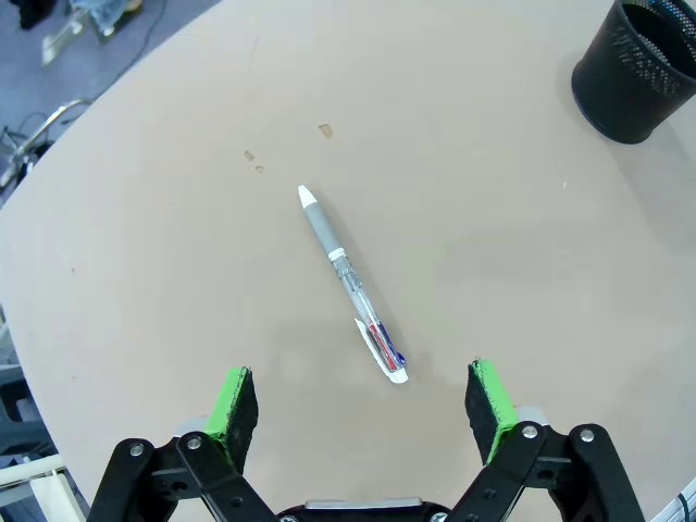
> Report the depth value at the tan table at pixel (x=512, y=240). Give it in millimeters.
The camera is 239mm from the tan table at pixel (x=512, y=240).
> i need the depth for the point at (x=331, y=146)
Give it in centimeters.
I'd estimate 26.2cm.
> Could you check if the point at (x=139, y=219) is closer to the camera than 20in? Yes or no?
Yes
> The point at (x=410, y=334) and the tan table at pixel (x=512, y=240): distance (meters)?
~0.089m
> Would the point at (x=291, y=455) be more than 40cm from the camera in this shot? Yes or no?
No
